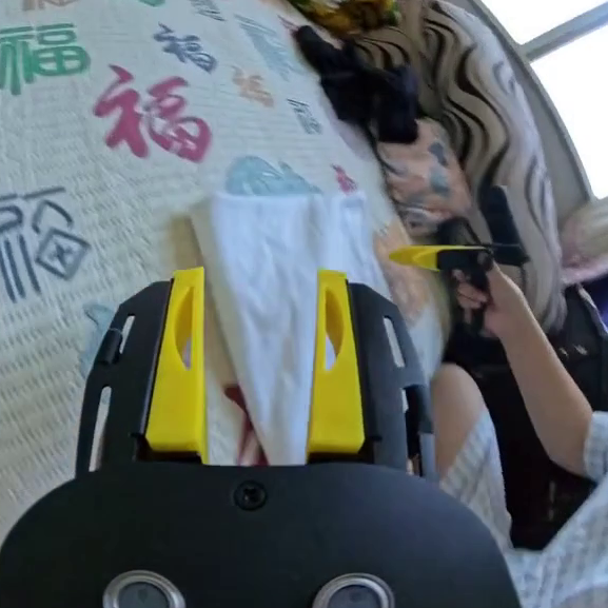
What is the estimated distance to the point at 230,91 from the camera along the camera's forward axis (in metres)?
0.38

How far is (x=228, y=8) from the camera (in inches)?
17.13

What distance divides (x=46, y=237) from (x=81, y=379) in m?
0.12

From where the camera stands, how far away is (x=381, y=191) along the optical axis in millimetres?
697

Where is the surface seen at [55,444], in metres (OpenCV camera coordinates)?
(-0.186, 0.119, 0.165)

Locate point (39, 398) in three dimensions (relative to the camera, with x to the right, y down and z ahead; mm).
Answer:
(-197, 82, 163)

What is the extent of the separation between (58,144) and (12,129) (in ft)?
0.18

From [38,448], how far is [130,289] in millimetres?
160

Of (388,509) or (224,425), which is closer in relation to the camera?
(388,509)

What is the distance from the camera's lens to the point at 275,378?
335 millimetres

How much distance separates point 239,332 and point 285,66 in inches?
23.26

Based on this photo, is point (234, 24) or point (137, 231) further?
point (234, 24)

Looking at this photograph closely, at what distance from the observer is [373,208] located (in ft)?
2.05

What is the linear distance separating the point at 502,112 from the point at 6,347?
3.931 ft

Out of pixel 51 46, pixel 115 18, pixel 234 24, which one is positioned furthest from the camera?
pixel 234 24

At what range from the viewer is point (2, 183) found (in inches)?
5.98

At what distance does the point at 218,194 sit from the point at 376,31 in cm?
133.1

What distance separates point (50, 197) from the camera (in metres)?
0.19

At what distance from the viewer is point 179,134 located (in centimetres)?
29.5

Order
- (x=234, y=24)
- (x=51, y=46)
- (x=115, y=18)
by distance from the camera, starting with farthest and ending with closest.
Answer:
(x=234, y=24)
(x=115, y=18)
(x=51, y=46)

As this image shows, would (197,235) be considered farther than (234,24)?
No

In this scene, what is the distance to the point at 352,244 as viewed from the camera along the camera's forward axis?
1.692ft

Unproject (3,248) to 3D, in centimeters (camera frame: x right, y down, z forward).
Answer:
(-23.8, -3.6, 15.4)
